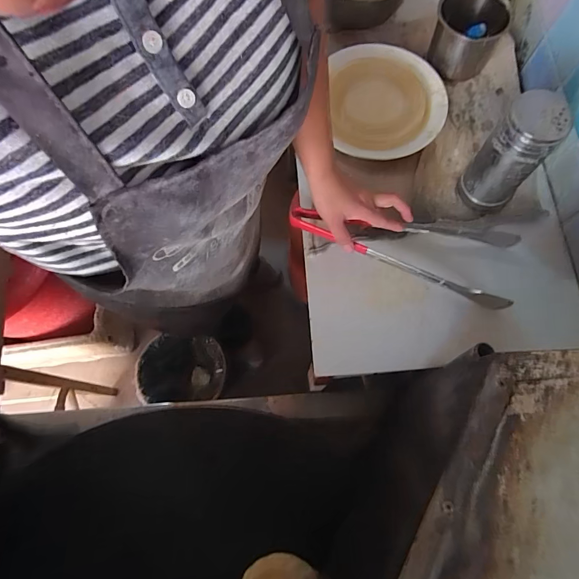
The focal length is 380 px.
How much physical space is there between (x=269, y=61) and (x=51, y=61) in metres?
0.130

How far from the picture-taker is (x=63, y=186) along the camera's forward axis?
8.46 inches

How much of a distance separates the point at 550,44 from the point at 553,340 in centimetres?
48.0

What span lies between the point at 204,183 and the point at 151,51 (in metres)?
0.079

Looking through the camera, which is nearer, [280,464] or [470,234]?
[470,234]

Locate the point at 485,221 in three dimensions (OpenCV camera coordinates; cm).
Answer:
(30.6, -10.5, 58.7)

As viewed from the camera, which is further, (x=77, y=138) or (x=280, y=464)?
(x=280, y=464)

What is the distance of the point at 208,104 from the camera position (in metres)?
0.246

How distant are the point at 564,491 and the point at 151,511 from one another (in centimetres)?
60.5

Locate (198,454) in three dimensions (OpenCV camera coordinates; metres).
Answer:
(-0.167, 0.307, 0.693)

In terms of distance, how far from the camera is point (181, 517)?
0.633m

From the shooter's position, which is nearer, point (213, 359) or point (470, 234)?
point (470, 234)

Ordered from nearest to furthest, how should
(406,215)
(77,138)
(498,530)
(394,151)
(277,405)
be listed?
(77,138)
(498,530)
(406,215)
(394,151)
(277,405)

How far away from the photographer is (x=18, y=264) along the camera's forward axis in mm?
924

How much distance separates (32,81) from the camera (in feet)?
0.560

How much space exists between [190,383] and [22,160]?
114.9cm

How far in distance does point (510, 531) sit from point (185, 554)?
0.531 m

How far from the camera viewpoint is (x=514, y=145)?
486 millimetres

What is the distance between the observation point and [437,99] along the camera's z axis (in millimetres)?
648

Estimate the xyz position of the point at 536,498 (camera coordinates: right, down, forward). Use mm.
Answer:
(184, 156, 271)

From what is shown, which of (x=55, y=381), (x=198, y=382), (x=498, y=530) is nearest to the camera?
(x=498, y=530)

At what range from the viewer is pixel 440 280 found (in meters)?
0.531

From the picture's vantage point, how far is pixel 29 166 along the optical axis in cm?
19.3
